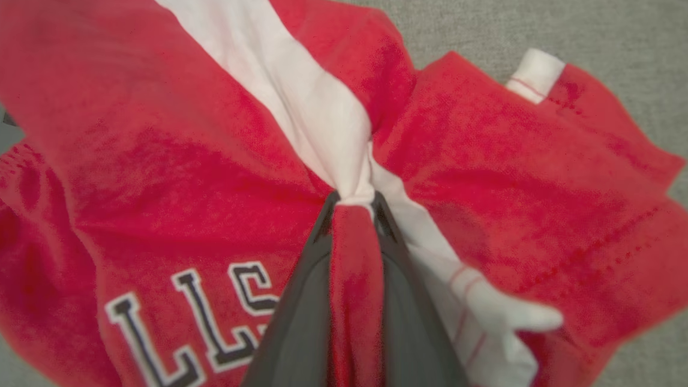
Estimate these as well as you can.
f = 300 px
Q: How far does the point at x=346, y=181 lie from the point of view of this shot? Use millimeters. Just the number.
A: 96
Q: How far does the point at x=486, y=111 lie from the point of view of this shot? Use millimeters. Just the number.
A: 90
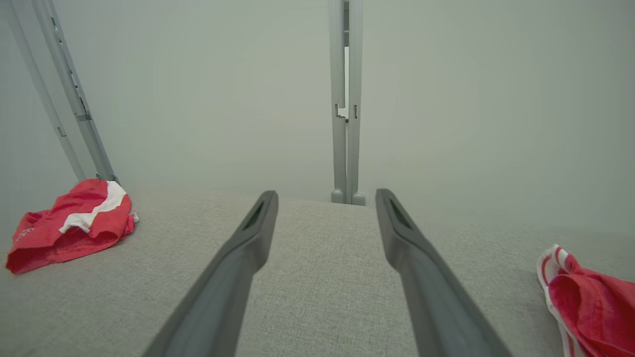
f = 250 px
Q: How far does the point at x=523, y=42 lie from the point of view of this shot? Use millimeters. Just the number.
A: 502
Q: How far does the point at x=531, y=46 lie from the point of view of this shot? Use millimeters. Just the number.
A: 500
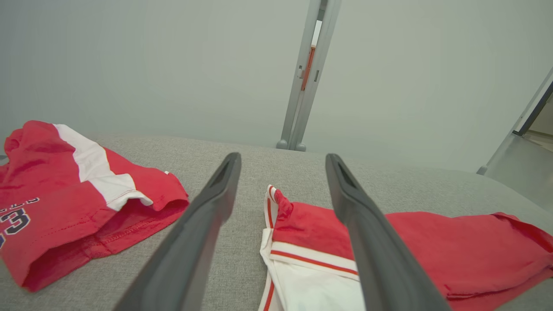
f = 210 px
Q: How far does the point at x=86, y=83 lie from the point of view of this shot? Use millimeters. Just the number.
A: 601
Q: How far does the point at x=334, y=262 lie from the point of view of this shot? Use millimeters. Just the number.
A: 205
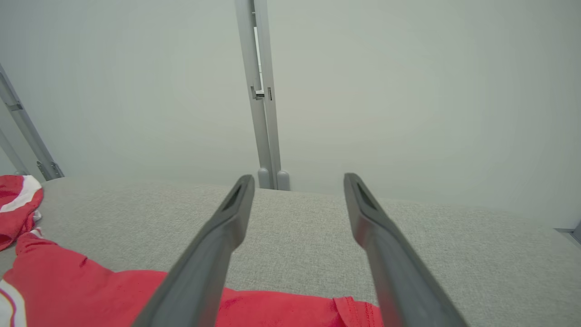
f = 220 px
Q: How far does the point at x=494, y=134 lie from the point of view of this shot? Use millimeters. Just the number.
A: 547
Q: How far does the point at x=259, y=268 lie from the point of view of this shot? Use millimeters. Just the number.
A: 262
